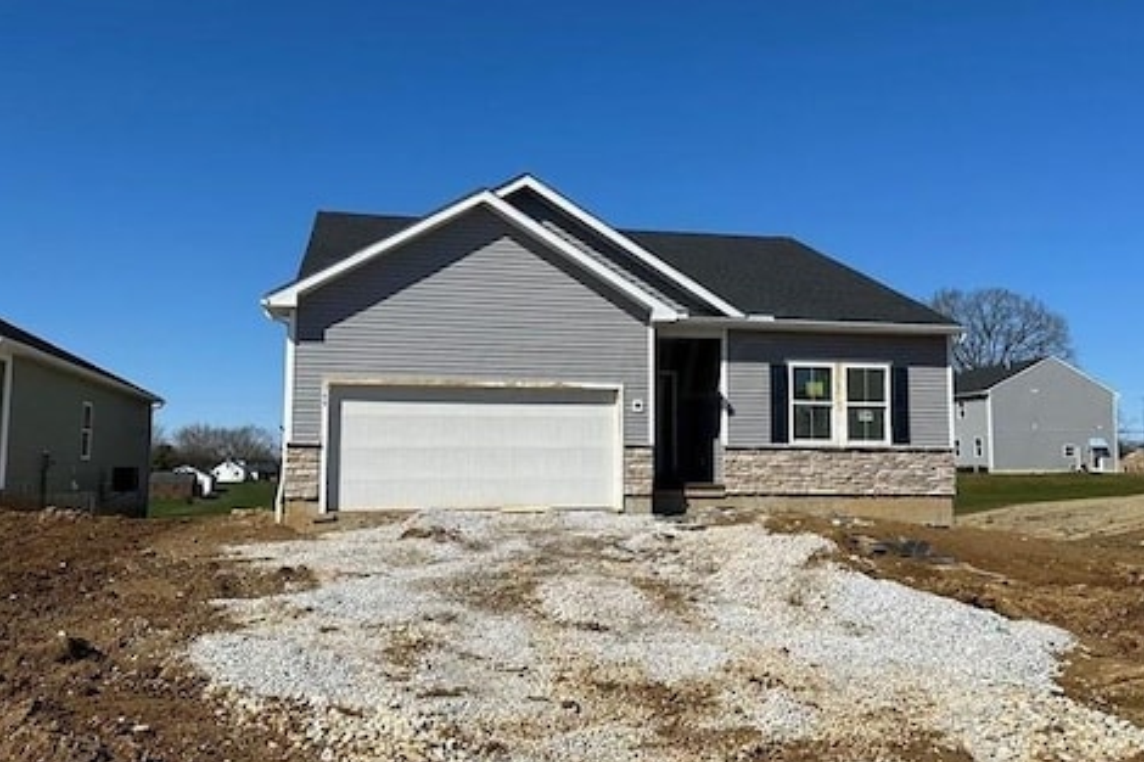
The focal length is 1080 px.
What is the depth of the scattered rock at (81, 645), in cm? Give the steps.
Endpoints: (54, 652), (103, 652)
Physical span ≈ 35.6 cm
Apparent span = 103 − 54 = 49 px
Distance = focal length × physical span / apparent span = 1080 × 35.6 / 49 = 784.7 cm
